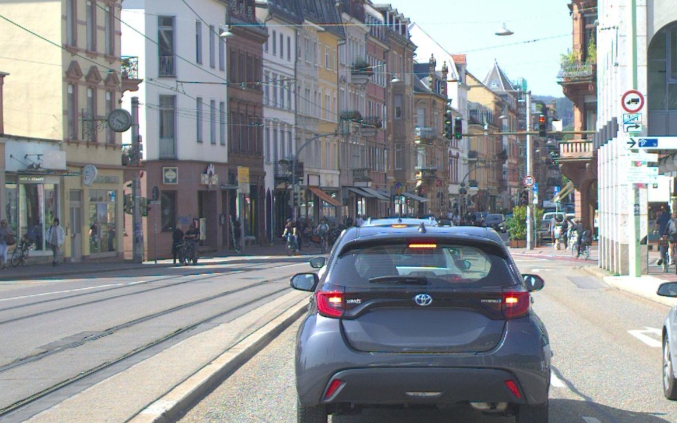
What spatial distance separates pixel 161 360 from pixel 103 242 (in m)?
58.5

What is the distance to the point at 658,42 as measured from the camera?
5340 cm

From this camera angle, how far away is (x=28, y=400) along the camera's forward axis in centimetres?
1640

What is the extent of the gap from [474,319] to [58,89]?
64.3m

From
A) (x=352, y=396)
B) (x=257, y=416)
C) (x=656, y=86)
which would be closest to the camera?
(x=352, y=396)

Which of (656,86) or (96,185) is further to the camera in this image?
(96,185)

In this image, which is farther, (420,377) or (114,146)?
(114,146)

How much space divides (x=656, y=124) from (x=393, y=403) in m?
37.6

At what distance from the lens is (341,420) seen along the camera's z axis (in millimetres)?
13367

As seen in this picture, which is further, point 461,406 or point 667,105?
point 667,105

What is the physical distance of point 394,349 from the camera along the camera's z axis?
43.3ft

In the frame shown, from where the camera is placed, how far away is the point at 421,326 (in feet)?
43.5

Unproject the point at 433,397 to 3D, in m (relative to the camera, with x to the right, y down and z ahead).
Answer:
(0.63, 1.22, 13.17)

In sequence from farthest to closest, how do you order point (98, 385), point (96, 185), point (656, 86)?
point (96, 185)
point (656, 86)
point (98, 385)

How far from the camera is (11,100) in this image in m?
69.7

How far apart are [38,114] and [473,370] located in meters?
64.5

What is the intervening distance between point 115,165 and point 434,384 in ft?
216

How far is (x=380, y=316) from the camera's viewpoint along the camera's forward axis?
1323 centimetres

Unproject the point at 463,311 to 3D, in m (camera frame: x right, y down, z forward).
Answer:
(0.83, 0.66, 13.26)

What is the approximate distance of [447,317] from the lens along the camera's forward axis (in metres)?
13.3

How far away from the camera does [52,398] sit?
16813 millimetres

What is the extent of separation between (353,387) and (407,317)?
0.58m

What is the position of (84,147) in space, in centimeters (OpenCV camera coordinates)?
(-964, -242, 7646)
